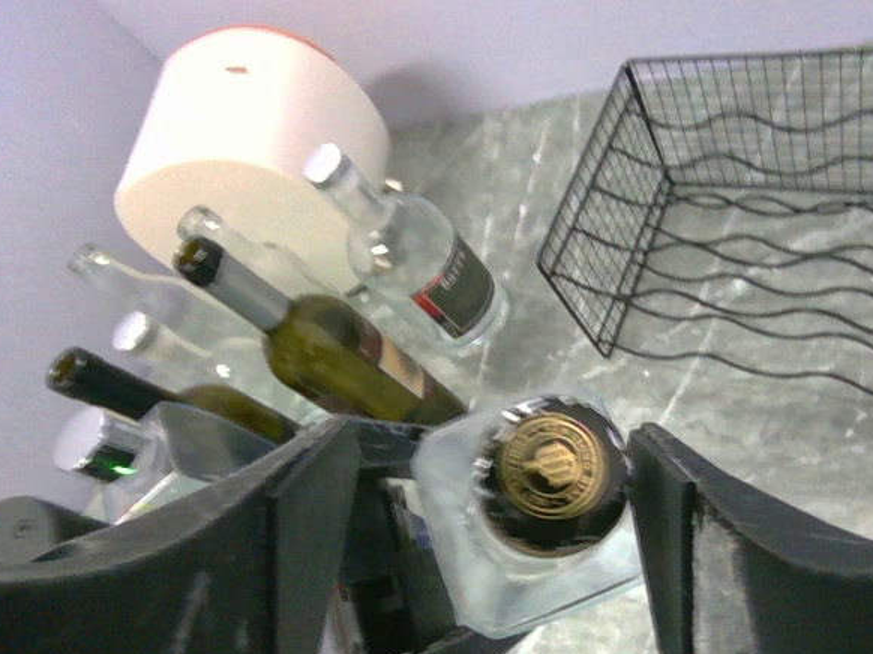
> Can you estimate how wide the dark bottle seen at (551, 465) actually is?
A) 0.163 m
B) 0.075 m
C) 0.353 m
D) 0.035 m
D
> Estimate how far the wine bottle seen at (335, 359) lies from the dark bottle seen at (551, 465) in the physical scene.
A) 0.526 m
B) 0.335 m
C) 0.214 m
D) 0.825 m
B
> which of the dark bottle seen at (551, 465) and the wine bottle seen at (335, 359) does the camera see from farther away
A) the wine bottle
B) the dark bottle
A
